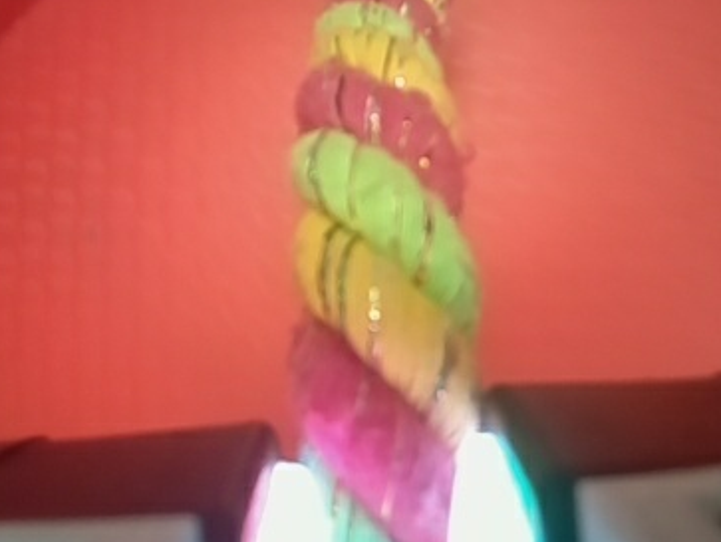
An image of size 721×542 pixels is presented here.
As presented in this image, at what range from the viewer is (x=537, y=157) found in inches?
6.45

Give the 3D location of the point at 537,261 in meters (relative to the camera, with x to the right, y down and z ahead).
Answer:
(0.045, -0.002, 0.165)

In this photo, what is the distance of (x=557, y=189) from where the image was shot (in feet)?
0.538

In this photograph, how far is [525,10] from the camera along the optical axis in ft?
0.532

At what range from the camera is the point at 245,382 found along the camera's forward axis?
6.69 inches

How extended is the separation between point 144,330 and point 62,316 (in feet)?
0.072

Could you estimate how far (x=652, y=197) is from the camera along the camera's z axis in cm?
16.3

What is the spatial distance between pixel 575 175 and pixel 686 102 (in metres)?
0.035

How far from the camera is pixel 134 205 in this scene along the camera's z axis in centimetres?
16.9

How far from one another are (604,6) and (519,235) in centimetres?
6.4

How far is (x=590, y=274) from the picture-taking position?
6.49 inches

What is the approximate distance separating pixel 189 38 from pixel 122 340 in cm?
8.0

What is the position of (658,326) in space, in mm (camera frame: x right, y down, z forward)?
(76, 15, 165)

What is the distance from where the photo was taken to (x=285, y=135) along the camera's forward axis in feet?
0.547

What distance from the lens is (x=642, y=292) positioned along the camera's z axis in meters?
0.165

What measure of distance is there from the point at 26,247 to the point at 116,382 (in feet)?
0.138

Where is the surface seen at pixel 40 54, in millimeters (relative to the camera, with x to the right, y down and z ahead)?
(-85, -57, 168)

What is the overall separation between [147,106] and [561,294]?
117 millimetres
